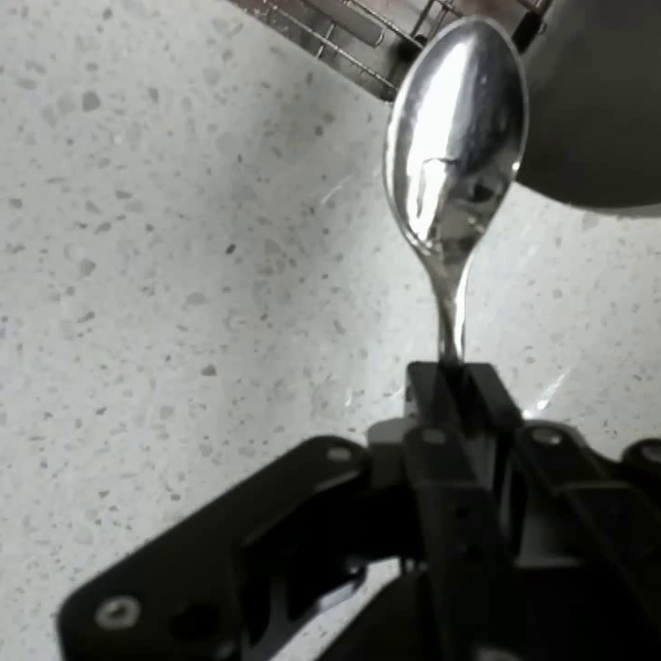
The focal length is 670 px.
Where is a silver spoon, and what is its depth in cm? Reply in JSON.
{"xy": [457, 118], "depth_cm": 15.3}
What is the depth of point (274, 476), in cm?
11.2
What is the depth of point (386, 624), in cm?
8.4
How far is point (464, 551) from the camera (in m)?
0.088
